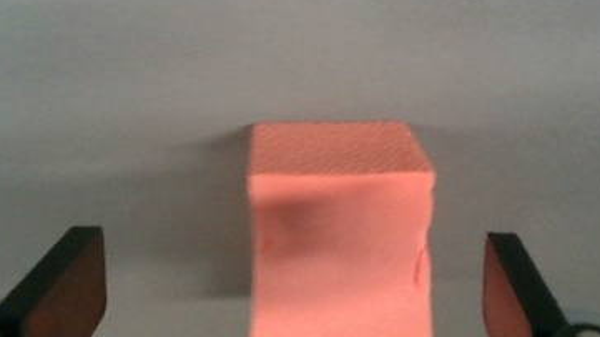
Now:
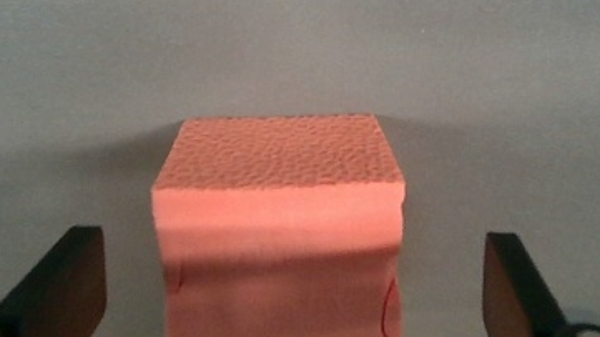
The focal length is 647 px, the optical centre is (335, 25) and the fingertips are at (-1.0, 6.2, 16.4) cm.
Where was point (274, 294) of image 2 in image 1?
[336, 259]
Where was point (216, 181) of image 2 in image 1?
[294, 170]
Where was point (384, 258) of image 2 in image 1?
[417, 232]
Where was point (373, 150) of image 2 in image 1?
[407, 148]
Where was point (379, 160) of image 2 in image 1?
[413, 156]
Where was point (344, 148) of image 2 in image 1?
[385, 146]
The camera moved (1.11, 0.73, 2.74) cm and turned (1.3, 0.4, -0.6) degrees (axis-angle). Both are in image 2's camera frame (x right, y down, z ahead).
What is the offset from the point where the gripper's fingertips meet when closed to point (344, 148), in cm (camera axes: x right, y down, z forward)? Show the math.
Match in image 1: (385, 146)
Lens distortion: small
With the camera's turn undone = (385, 146) rotated by (-1.3, -0.4, 0.6) degrees = (379, 162)
Parallax in x = 379 - 344 = 35 px
Pixels from centre = 379 - 335 = 44 px
Depth = (focal length * move right - pixels from centre * move ahead) / parallax = (647 * 1.11 - 44 * 2.74) / 35 = (718.17 - 120.56) / 35 = 597.61 / 35 = 17.1 cm
Right of the camera = (x - centre x) * depth / focal length = (344 - 335) * 17.1 / 647 = 0.2 cm
Down from the camera = (y - centre y) * depth / focal length = (148 - 25) * 17.1 / 647 = 3.3 cm
From the fingertips = (right, down, depth) - fingertips = (0.2, 3.3, 17.1) - (-1.0, 6.2, 16.4) = (1.2, -2.9, 0.7) cm
Is that point where the fingertips would close? no
